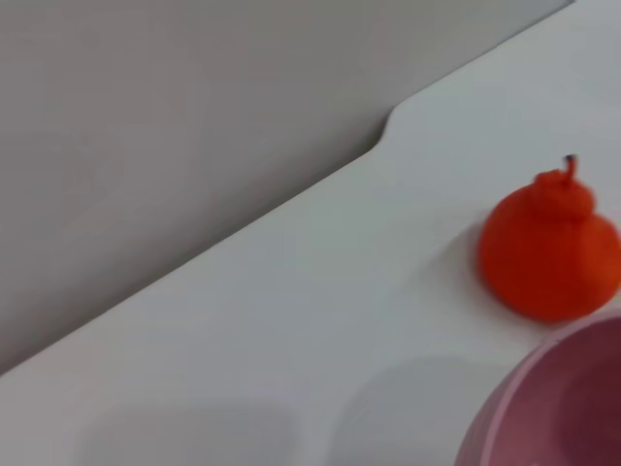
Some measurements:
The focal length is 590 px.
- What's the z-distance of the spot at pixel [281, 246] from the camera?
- 385 mm
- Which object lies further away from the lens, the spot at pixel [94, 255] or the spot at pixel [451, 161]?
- The spot at pixel [451, 161]
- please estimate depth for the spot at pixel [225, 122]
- 356 mm
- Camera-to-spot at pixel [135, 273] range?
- 386 mm
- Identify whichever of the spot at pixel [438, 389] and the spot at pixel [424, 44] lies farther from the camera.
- The spot at pixel [424, 44]
